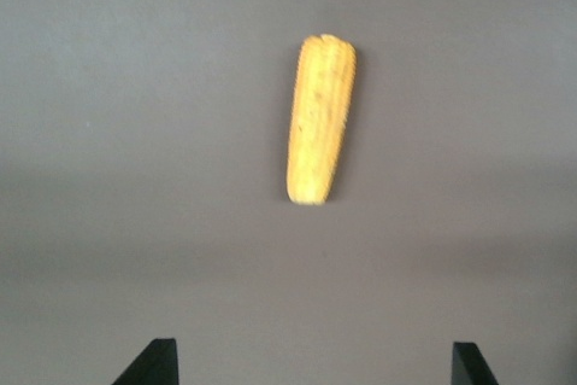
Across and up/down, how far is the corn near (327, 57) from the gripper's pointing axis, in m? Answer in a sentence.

Move the gripper 0.007 metres to the left and 0.140 metres up.

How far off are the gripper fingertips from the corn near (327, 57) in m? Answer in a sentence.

Distance is 0.297 metres.

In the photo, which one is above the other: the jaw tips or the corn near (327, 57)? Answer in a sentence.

In the photo, the corn near (327, 57) is above the jaw tips.

